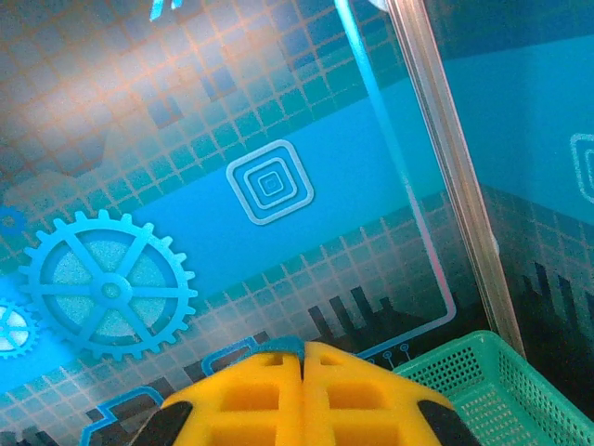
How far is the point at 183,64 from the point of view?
1.667ft

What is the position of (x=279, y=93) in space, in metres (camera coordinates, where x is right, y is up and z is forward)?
(-0.027, 0.195, 0.532)

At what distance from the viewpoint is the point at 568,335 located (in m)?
0.519

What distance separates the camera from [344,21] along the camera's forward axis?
0.505m

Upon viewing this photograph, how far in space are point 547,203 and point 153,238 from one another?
557mm

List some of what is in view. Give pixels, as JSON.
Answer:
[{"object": "teal-green mesh basket", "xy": [487, 391]}]

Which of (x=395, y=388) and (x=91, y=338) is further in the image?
(x=91, y=338)

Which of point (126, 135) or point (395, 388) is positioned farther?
point (126, 135)

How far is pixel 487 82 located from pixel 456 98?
8.6 centimetres

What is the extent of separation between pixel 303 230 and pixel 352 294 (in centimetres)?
15.3

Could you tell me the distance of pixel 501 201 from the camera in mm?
521

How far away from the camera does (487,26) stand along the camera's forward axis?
14.81 inches

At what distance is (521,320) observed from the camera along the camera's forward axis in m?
0.652

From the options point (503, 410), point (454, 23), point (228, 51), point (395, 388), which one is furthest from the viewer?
point (503, 410)

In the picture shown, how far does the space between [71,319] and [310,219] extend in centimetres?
45.1

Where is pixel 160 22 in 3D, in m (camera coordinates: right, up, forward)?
(-0.187, 0.276, 0.487)

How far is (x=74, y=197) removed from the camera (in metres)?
0.557

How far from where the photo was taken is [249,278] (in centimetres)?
63.1
